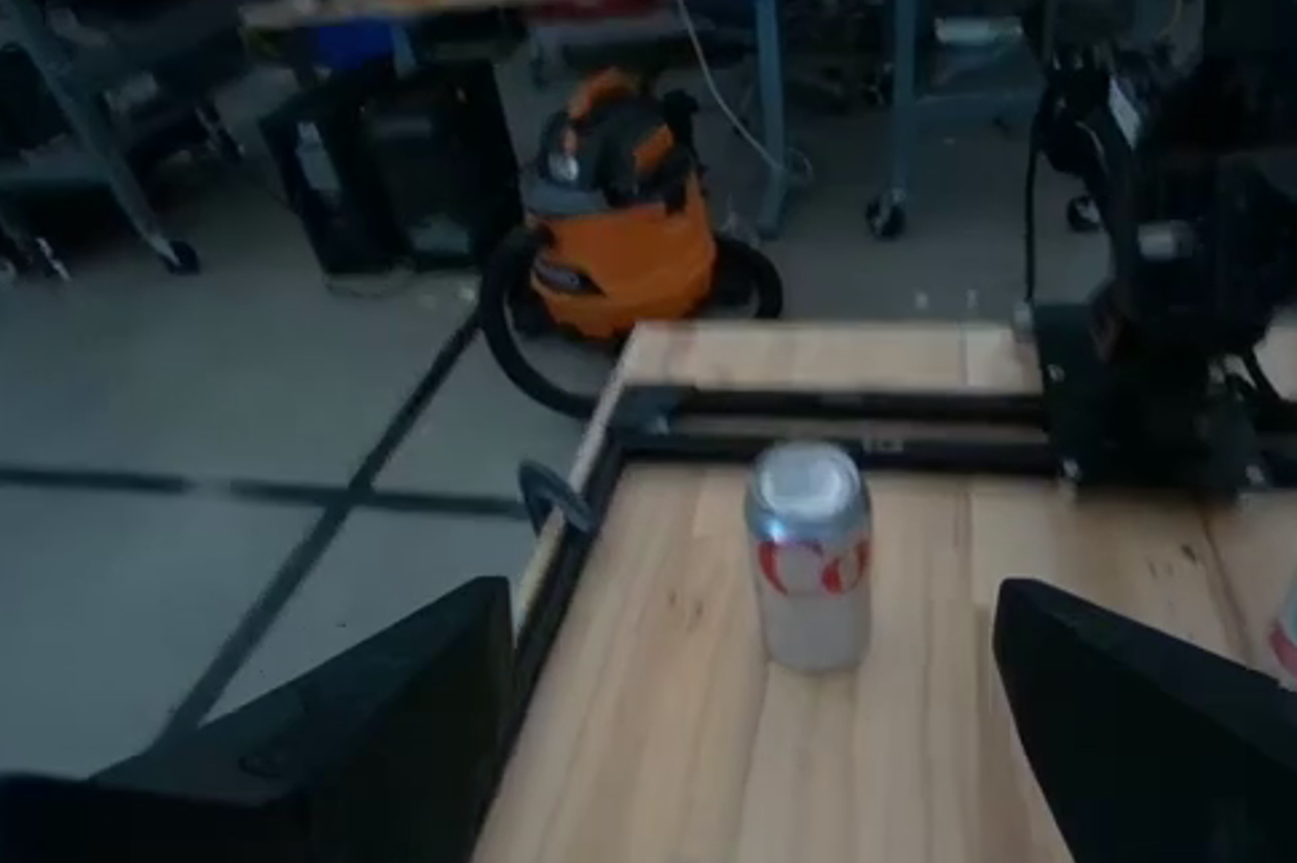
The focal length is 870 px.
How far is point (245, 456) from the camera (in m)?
2.265
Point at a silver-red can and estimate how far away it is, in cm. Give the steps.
Position in the image: (810, 553)
Edges: (754, 558), (869, 558)
Apparent size = 869 - 754 = 115 px
Physical size ≈ 5.9 cm
Distance from the camera = focal length * physical size / apparent size = 870 * 5.9 / 115 = 44.6 cm
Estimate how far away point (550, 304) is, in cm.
226.8
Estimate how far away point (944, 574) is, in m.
0.538
